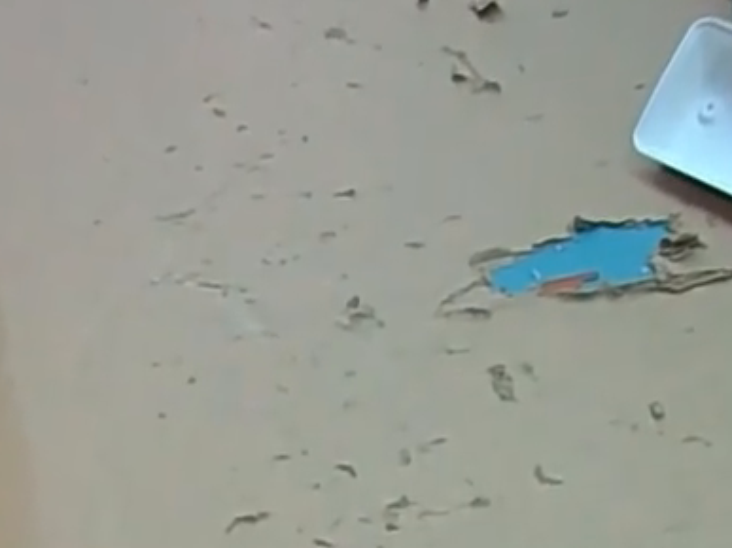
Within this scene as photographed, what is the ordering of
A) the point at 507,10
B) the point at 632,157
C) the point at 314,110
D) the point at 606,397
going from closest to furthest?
1. the point at 606,397
2. the point at 632,157
3. the point at 314,110
4. the point at 507,10

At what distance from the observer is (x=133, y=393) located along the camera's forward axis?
32.8cm

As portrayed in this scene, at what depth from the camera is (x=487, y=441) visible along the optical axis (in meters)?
0.313

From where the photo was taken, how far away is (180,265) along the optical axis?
37.7 centimetres

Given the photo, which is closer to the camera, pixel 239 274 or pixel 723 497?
pixel 723 497

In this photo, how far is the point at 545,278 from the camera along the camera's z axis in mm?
375

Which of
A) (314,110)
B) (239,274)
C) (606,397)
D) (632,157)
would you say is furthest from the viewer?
(314,110)

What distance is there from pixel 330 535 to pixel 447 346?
8.1cm

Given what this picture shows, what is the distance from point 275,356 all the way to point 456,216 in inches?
3.85

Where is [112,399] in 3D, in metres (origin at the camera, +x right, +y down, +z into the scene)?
(-0.074, 0.037, 0.327)

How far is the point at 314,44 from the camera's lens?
52.8 cm

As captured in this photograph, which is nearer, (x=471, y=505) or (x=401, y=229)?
(x=471, y=505)

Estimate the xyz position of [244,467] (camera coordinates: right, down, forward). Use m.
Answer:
(-0.033, 0.052, 0.304)

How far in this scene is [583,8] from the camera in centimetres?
56.0

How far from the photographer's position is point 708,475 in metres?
0.306

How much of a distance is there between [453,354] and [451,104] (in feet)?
0.549

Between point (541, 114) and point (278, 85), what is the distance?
114 mm

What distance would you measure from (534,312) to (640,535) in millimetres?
94

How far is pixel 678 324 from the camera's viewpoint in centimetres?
35.4

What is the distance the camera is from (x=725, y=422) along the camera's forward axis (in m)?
0.319

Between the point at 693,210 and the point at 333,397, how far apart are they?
0.163 m

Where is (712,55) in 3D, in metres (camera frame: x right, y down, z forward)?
(0.129, -0.082, 0.417)
